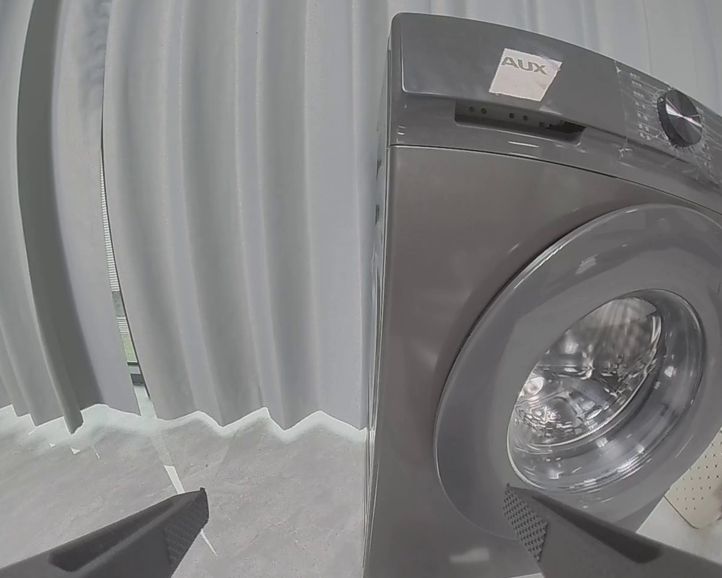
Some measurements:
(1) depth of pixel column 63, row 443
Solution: 0.703 m
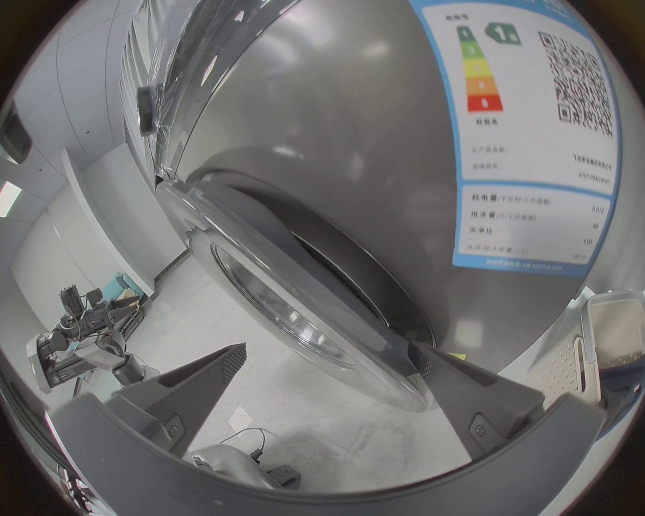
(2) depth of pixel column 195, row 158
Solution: 0.116 m
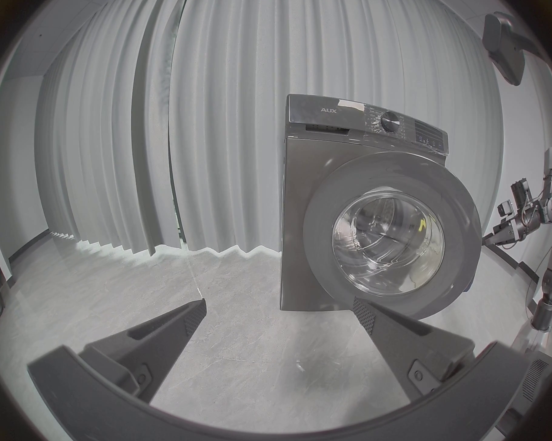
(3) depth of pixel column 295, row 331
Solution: 0.595 m
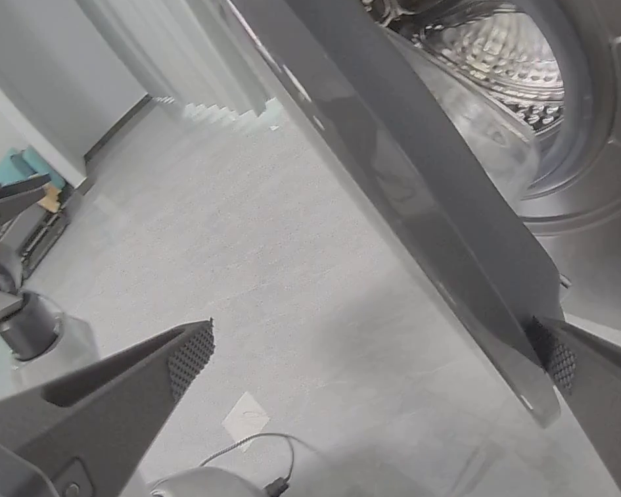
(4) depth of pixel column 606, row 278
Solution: 0.337 m
